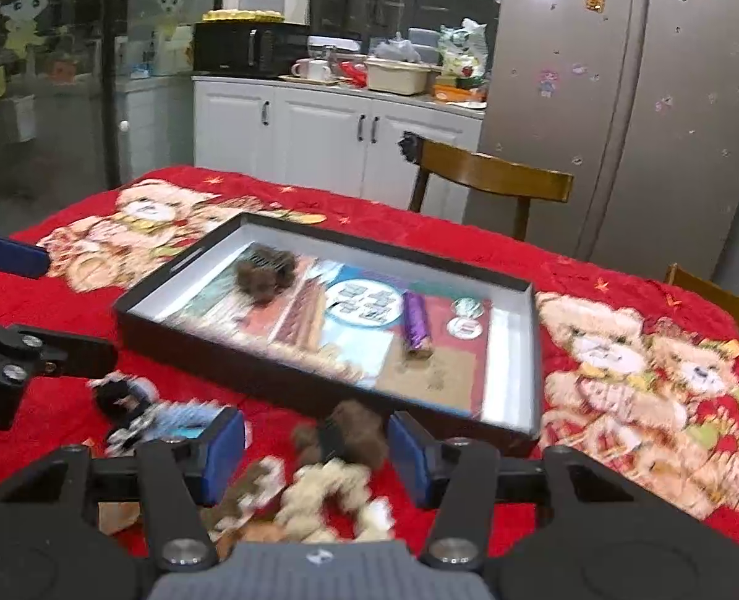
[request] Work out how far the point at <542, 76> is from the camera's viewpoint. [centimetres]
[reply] roughly 118.9cm
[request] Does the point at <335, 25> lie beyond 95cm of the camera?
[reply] yep
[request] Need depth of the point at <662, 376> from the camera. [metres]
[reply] roughly 0.396m
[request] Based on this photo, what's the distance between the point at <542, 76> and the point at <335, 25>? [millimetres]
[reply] roughly 1371mm
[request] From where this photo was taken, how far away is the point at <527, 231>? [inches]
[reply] roughly 56.6in
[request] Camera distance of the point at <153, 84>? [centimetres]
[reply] roughly 180.8cm
